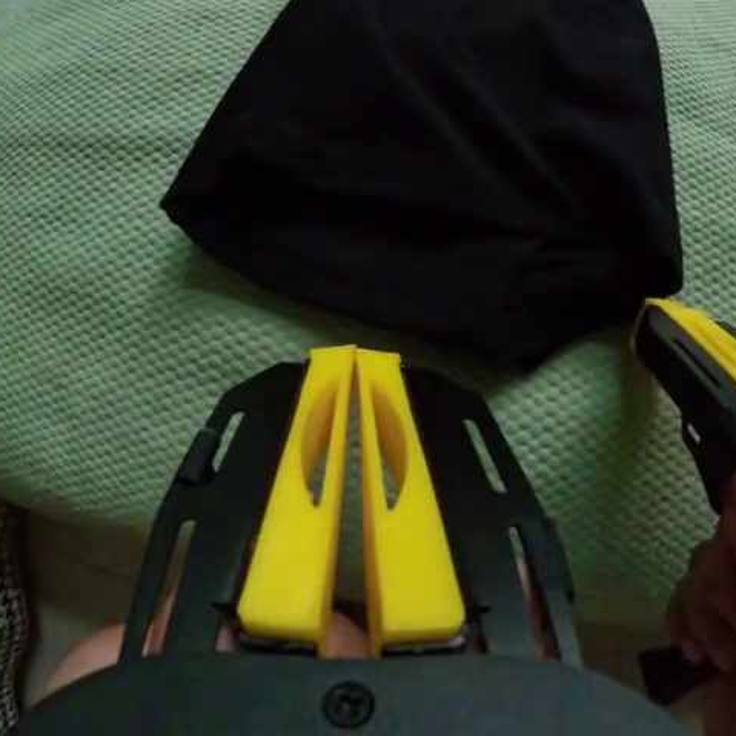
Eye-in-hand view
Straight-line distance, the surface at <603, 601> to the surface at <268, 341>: 27.1 cm.
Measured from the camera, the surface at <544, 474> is 22.7 cm away.
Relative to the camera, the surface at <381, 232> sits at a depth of 23.1 cm.
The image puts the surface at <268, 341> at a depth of 24.0 cm.
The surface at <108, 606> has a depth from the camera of 68.6 cm.
